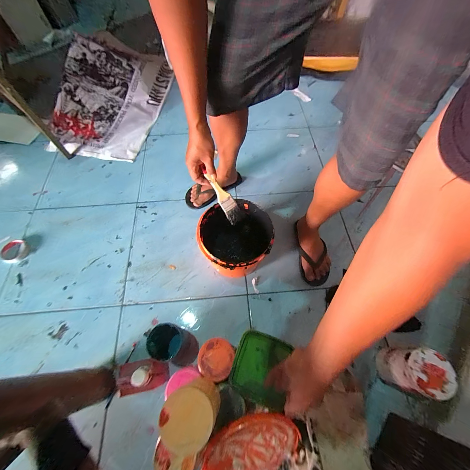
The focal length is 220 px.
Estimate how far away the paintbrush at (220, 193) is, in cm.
54.6
